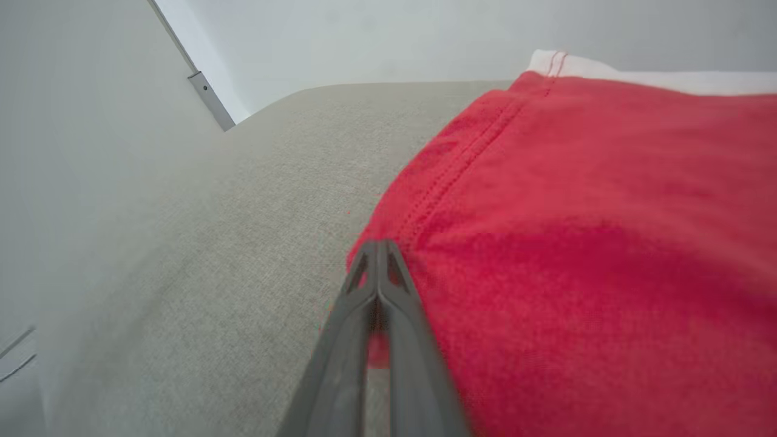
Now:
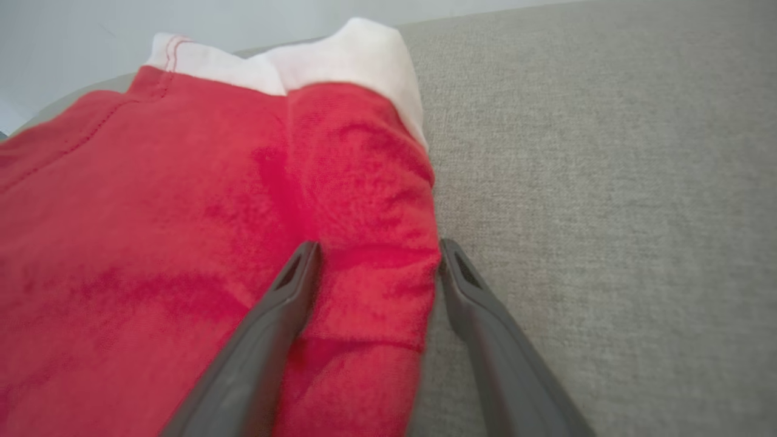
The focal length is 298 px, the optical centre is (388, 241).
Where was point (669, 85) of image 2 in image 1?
out of view
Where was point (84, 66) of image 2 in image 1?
[313, 67]
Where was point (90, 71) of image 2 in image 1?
[315, 72]
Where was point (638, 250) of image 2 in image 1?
out of view
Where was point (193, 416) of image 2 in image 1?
on the gripper
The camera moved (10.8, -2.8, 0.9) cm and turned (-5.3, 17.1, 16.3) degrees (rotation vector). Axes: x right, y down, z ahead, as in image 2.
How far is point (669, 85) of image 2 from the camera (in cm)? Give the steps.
Match in image 1: out of view, so can't triangulate
Depth by eye ≈ 12.5 cm
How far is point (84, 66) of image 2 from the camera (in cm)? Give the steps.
Match in image 1: (313, 67)
Lens distortion: too large to triangulate
Depth by eye ≈ 51.4 cm
